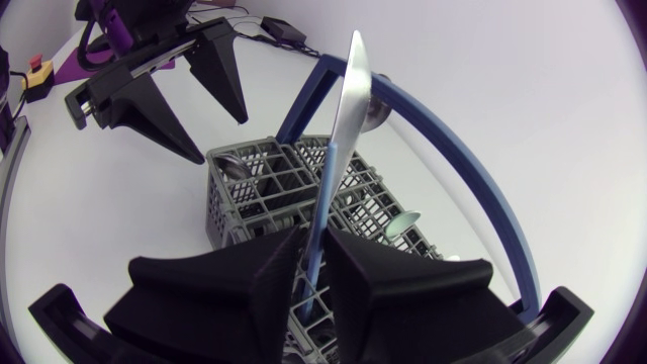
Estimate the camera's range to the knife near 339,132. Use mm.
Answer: 109 mm
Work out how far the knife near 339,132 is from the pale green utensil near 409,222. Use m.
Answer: 0.108 m
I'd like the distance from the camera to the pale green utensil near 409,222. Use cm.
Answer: 17.1 cm
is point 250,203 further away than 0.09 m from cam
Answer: Yep
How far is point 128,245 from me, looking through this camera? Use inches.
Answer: 6.9 in
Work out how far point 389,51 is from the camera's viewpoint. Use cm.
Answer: 61.4 cm
